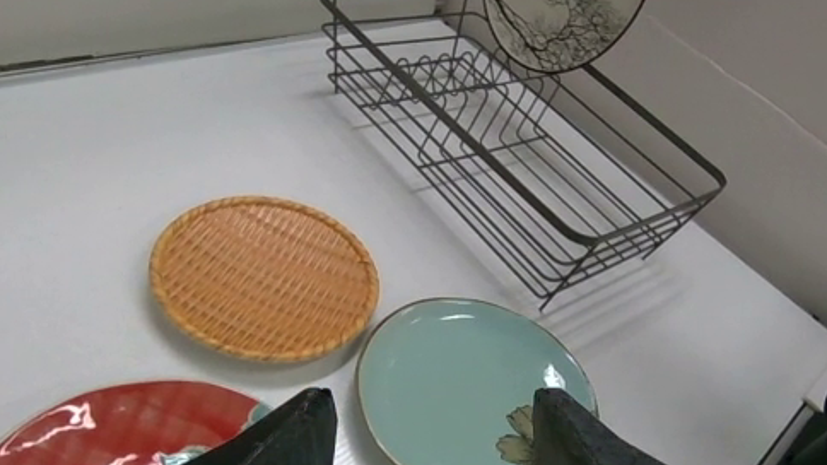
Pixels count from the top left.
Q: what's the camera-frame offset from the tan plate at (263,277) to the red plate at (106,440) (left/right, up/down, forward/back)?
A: Left: 2.3 in, down: 4.3 in, back: 5.3 in.
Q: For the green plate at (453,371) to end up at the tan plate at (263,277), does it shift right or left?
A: Left.
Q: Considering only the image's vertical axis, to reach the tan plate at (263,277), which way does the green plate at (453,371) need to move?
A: Up.
